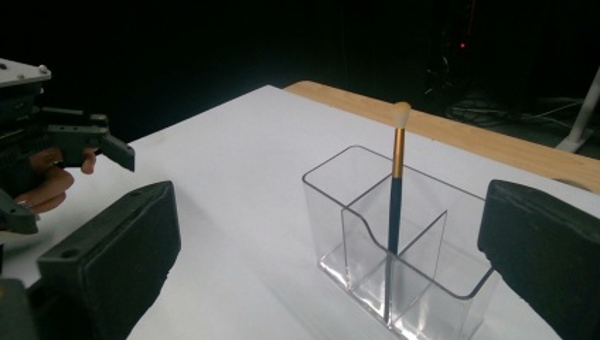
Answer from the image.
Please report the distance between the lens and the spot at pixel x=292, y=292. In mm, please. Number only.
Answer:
266
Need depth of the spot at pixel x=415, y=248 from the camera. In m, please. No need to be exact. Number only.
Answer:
0.20
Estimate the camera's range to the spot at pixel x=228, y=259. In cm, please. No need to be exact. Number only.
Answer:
31
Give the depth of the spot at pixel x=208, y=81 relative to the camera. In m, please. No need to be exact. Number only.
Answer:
1.19
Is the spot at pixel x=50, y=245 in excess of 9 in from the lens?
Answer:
yes
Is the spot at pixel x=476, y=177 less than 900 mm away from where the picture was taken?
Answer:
yes
